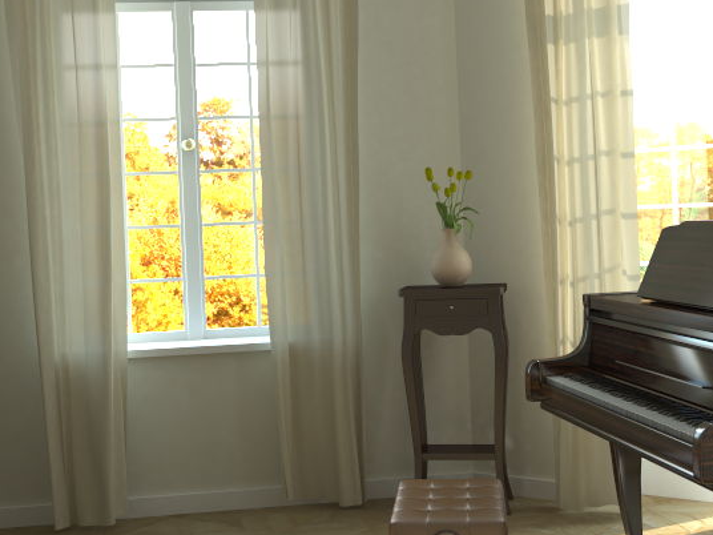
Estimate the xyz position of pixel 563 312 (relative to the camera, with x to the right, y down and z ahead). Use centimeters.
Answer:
(101, 22, 580)

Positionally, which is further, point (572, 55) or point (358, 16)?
point (358, 16)

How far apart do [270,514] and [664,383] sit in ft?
8.85

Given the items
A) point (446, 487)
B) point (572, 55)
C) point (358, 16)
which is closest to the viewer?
point (446, 487)

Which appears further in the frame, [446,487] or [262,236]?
[262,236]

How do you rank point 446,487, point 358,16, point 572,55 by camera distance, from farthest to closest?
point 358,16
point 572,55
point 446,487

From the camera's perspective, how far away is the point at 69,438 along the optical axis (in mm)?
5907

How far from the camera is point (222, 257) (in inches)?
253

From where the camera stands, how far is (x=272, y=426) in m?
6.19

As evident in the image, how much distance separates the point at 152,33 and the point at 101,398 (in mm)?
1984

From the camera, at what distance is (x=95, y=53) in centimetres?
574

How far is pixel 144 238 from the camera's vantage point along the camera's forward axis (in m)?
6.36

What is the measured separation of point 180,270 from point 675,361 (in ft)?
10.6

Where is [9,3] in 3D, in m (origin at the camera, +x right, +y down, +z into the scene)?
(-1.70, -1.30, 5.72)

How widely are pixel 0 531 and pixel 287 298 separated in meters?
1.84

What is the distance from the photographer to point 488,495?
393 cm

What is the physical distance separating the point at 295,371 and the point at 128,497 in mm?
1067

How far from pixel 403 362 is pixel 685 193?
165cm

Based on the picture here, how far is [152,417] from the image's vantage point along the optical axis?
240 inches

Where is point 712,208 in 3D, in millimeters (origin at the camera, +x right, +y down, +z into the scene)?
(1762, -295, 5863)

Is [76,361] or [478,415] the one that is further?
[478,415]

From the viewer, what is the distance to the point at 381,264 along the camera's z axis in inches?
246

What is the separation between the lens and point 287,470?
19.7 feet
